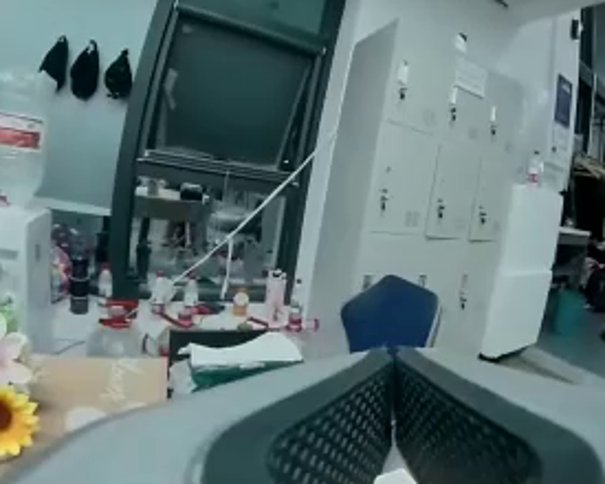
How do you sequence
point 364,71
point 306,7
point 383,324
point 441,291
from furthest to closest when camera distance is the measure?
point 306,7 → point 441,291 → point 364,71 → point 383,324

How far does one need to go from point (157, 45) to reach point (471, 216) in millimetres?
1768

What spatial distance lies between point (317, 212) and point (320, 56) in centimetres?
91.7

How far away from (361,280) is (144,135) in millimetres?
1249

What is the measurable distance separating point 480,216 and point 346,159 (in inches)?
28.80

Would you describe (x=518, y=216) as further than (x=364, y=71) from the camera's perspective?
Yes

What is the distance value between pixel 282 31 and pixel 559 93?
2475 mm

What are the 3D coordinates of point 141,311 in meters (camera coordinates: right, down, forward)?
(-0.752, 0.330, 1.582)

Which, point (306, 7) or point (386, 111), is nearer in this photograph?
point (386, 111)

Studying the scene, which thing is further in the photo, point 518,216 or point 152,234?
point 152,234

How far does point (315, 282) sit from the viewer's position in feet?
5.53

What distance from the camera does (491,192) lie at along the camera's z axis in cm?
147.8

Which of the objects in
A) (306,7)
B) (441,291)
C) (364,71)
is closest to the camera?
(364,71)

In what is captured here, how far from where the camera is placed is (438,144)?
131.3 centimetres

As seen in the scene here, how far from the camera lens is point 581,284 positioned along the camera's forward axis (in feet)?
8.61

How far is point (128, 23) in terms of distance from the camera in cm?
148.7

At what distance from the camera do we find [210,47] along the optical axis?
1678 mm

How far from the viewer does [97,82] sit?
152.0cm

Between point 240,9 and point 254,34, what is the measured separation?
14.9cm

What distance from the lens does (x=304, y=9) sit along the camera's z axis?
1.81 m

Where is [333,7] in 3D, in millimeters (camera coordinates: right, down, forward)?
(123, -1446, 1769)

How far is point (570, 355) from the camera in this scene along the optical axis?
1.69 m

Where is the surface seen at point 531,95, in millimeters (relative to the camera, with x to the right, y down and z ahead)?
(1791, -1155, 2059)
